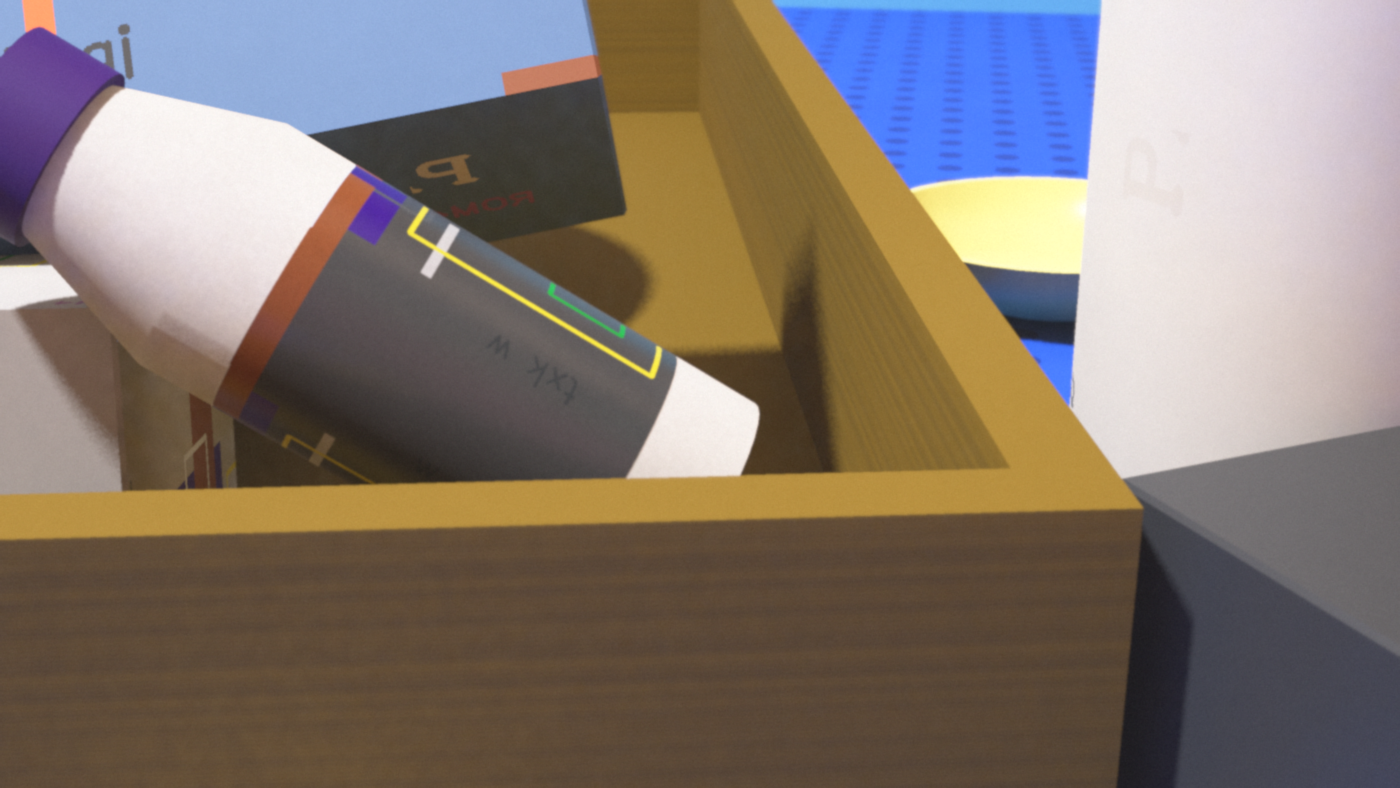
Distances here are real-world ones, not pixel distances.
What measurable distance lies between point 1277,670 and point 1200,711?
0.018m

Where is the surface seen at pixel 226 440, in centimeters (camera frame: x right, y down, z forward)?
(-9.6, 0.9, 36.5)

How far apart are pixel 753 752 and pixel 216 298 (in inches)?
3.85

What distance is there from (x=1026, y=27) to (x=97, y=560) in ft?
2.903

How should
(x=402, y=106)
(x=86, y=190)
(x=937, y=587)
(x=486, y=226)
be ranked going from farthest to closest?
(x=486, y=226), (x=402, y=106), (x=86, y=190), (x=937, y=587)

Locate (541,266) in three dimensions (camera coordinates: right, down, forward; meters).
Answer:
(-0.050, -0.041, 0.576)

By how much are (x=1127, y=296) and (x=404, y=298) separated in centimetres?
11.7

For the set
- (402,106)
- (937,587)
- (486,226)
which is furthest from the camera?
(486,226)

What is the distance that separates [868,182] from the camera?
15.16 inches

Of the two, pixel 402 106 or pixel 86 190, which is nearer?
pixel 86 190

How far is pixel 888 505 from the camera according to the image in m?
0.228

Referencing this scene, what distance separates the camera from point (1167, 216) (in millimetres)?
283

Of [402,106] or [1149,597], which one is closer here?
[1149,597]

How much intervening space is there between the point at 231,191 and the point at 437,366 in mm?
38

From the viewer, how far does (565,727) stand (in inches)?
9.17

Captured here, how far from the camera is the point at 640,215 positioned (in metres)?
0.635

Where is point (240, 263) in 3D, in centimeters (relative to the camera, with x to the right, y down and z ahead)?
(-6.4, -1.8, 25.4)

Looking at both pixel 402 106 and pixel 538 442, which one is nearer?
pixel 538 442

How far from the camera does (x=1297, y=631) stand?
21.8cm

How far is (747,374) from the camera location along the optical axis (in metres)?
0.483

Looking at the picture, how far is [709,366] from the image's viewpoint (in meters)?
0.489

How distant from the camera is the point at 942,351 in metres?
0.283

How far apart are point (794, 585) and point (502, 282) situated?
0.230 ft
